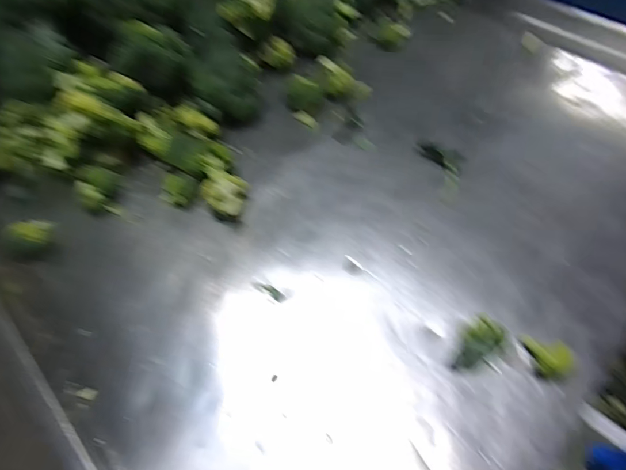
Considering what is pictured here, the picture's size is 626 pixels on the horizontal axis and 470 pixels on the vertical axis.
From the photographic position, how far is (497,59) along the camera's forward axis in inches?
32.07

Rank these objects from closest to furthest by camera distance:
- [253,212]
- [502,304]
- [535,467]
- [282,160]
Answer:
[535,467] → [502,304] → [253,212] → [282,160]

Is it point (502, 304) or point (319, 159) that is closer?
point (502, 304)

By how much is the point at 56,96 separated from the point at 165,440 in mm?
505

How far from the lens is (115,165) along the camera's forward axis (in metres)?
0.656

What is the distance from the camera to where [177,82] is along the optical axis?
0.686m

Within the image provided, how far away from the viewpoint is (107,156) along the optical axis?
2.130 ft

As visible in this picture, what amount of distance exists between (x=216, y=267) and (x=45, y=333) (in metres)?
0.243

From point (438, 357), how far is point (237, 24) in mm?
652

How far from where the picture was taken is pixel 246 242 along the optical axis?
58.2 cm

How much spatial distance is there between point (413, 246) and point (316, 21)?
504mm

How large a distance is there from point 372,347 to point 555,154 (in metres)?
0.442

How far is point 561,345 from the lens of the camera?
1.492ft

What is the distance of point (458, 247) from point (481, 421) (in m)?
0.224

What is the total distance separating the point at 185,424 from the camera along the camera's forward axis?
463 millimetres

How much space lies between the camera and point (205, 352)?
50.5 centimetres

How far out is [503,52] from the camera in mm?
811

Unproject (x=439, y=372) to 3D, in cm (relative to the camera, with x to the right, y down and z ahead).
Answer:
(15.0, 16.4, 47.0)

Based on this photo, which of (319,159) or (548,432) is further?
(319,159)

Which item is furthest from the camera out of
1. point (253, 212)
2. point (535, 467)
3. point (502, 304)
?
point (253, 212)

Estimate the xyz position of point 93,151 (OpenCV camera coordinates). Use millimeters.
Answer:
(-353, -133, 634)

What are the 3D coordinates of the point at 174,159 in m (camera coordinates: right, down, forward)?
(-0.234, -0.127, 0.667)
